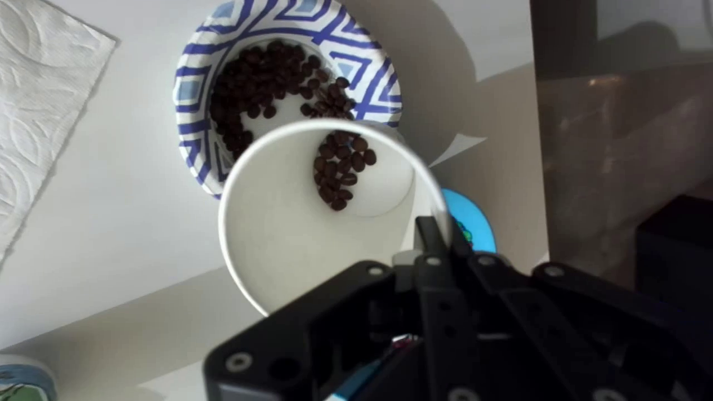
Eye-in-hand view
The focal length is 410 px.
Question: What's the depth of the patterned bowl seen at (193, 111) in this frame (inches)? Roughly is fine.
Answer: 9 inches

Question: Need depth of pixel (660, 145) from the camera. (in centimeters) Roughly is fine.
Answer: 215 centimeters

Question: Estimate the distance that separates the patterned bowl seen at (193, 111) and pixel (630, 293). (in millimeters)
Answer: 221 millimeters

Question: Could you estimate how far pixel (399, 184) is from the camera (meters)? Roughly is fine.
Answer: 0.26 meters

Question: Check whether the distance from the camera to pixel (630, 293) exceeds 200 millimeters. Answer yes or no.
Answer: no

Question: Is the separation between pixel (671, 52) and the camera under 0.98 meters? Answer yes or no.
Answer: yes

